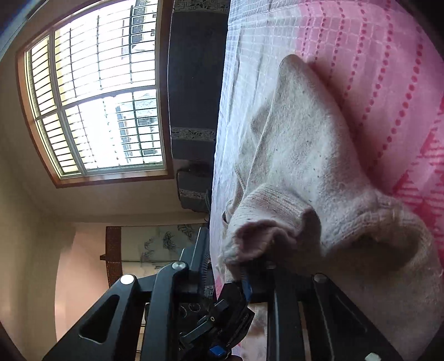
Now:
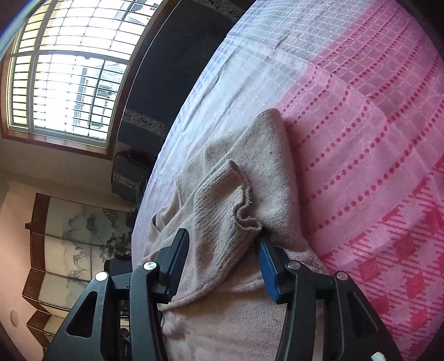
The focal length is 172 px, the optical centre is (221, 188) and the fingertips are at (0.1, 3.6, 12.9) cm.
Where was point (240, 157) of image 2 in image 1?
[280, 112]
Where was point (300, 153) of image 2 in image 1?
[334, 82]
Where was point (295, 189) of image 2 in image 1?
[341, 116]
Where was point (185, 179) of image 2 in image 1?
[242, 163]
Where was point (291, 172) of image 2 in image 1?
[331, 101]
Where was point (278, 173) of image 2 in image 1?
[317, 107]
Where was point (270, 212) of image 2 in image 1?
[322, 150]
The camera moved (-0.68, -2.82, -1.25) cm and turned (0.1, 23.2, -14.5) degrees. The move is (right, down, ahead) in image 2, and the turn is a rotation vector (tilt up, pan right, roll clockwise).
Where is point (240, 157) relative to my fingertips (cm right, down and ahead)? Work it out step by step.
In image 1: (280, 112)
Lens distortion: too large to triangulate
Depth ≈ 15.3 cm
Right of the camera = (x − centre x) × depth / focal length = (240 − 221) × 15.3 / 172 = 1.7 cm
Down from the camera = (y − centre y) × depth / focal length = (157 − 188) × 15.3 / 172 = -2.8 cm
Offset = (right, down, depth) − fingertips = (1.7, -2.8, 15.3) − (0.1, 3.6, 12.9) = (1.6, -6.4, 2.4) cm
Between the fingers? no
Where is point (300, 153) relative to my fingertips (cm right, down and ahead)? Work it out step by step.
In image 1: (334, 82)
Lens distortion: too large to triangulate
Depth ≈ 12.1 cm
Right of the camera ≈ 6.2 cm
Down from the camera ≈ -2.8 cm
Offset = (right, down, depth) − fingertips = (6.2, -2.8, 12.1) − (0.1, 3.6, 12.9) = (6.1, -6.4, -0.8) cm
Between the fingers? no
